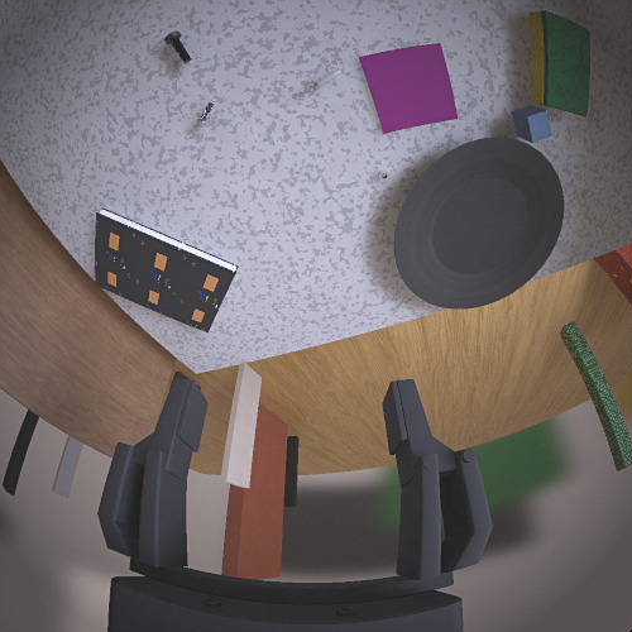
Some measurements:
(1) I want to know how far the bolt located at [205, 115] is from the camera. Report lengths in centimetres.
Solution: 19.7cm
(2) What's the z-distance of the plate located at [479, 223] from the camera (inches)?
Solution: 11.0in
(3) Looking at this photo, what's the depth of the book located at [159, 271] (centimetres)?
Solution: 32.1cm
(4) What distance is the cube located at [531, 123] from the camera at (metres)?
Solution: 0.166m
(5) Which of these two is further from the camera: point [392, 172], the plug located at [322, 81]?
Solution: point [392, 172]
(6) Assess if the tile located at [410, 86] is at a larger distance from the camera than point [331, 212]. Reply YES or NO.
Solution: NO
